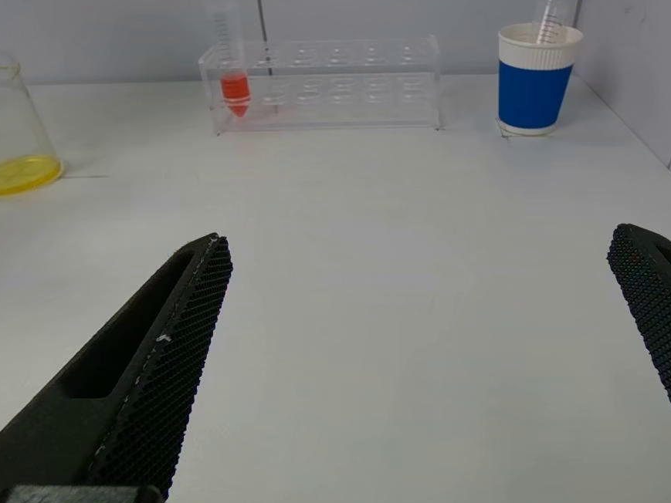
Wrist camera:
Estimate the real-world distance between the point at <523, 448> and the point at <303, 258>.
a. 132 mm b. 284 mm c. 90 mm d. 194 mm
d.
how far away is the point at <299, 420> from the camera in this shot
a. 149 mm b. 250 mm
b.
Camera-to-point at <523, 448> range?
a. 225 mm b. 466 mm
a.
How far does the camera sit from the point at <303, 258>?
a. 106 mm b. 58 mm c. 195 mm d. 358 mm
d.
What's the length of the vector from the point at <180, 471> to the point at <299, 420>?
a. 58 mm b. 123 mm
a.
Check: the point at <180, 471> nearer than 90 mm to camera?
a. No b. Yes
a.
distance from camera to the point at <255, 140>?
a. 1888 mm b. 992 mm c. 3594 mm d. 521 mm
d.
What's the 3D distance the point at <313, 245> to the point at <255, 140>?
a. 517 mm b. 197 mm c. 319 mm
b.
